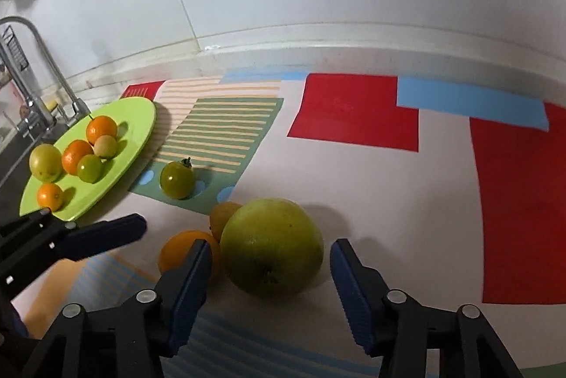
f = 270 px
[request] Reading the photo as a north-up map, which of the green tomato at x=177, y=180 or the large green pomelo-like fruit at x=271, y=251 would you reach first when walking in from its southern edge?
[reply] The large green pomelo-like fruit
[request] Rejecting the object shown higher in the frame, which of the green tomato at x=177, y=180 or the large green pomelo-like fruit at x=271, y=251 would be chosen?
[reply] The large green pomelo-like fruit
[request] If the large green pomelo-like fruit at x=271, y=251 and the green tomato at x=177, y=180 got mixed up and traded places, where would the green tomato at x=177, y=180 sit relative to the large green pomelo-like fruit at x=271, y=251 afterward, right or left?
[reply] Right
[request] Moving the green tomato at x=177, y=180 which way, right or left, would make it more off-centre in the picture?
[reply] Left
